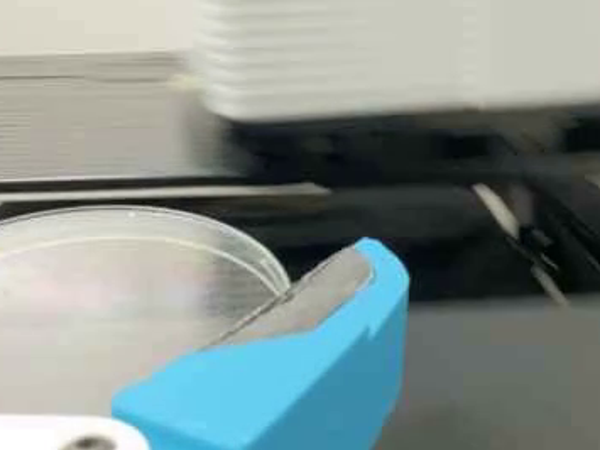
Of the spot at [406, 249] and the spot at [90, 48], the one in front from the camera's view is the spot at [406, 249].
Measured from the camera, the closer of the spot at [370, 22] and the spot at [540, 131] is the spot at [370, 22].
Between the spot at [342, 16] and the spot at [90, 48], the distance is 76.5 centimeters.
Relative to the camera, the spot at [342, 16] sits at a depth of 35.1 centimeters.
Comparing the spot at [81, 186] with the spot at [279, 27], the object at greater depth is the spot at [81, 186].
